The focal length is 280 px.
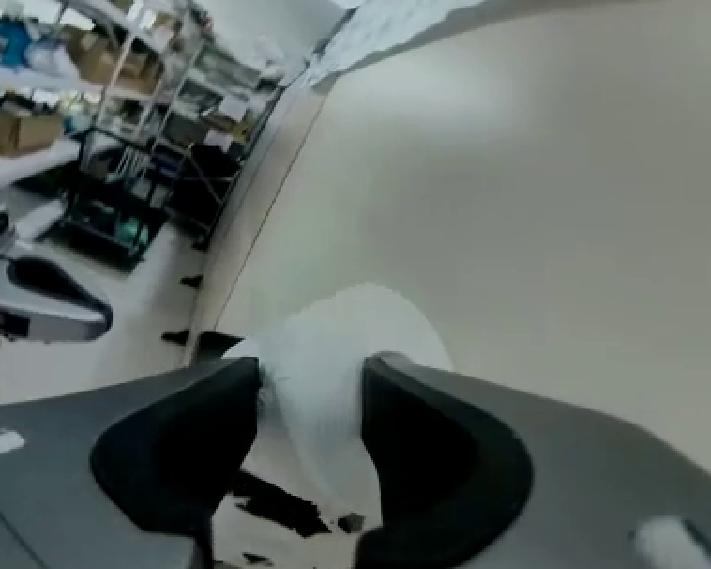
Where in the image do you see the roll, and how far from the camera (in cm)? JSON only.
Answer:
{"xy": [332, 346], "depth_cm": 10.7}

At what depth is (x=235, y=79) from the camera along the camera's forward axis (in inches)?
100.42

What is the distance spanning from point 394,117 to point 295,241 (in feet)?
0.776

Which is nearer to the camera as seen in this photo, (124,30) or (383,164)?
(383,164)

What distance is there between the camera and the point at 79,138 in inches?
44.43

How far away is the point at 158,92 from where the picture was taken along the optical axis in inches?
75.06

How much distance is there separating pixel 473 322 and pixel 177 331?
1.715 metres

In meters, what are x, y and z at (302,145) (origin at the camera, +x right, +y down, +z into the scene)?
(-0.125, -0.342, 0.633)

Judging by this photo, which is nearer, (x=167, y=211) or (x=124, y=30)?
(x=124, y=30)

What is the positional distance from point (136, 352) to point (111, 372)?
17.9cm

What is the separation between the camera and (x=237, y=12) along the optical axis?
7.004ft

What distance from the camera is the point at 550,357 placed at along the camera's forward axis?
0.115 m

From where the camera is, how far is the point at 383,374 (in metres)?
0.097

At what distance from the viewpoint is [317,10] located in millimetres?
1906

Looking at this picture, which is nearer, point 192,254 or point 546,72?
point 546,72

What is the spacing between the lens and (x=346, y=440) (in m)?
0.110

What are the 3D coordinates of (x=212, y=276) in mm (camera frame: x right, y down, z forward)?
(-699, -18, 1292)

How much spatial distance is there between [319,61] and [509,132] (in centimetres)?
114.0
